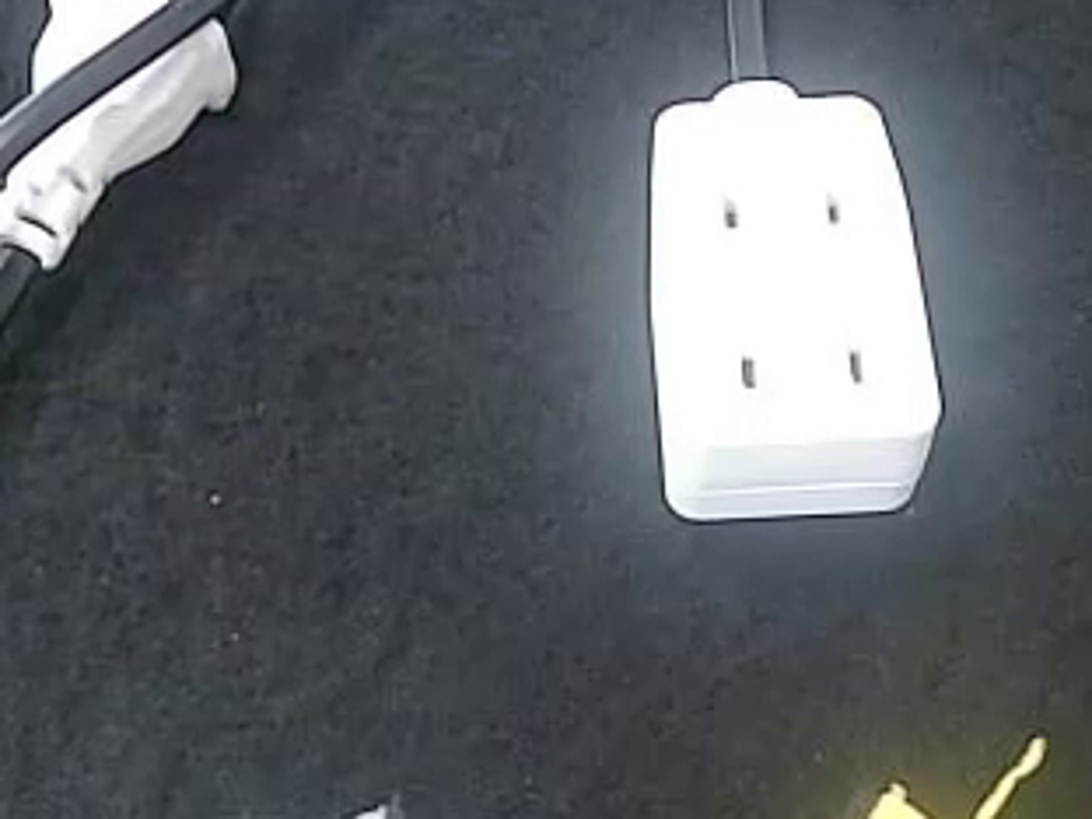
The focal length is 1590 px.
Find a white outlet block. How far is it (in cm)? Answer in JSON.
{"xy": [796, 306], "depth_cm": 17.6}
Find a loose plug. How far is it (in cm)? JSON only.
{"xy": [159, 103], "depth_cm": 19.9}
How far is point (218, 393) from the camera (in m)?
0.197
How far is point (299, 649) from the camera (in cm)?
18.3
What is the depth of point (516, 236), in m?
0.207
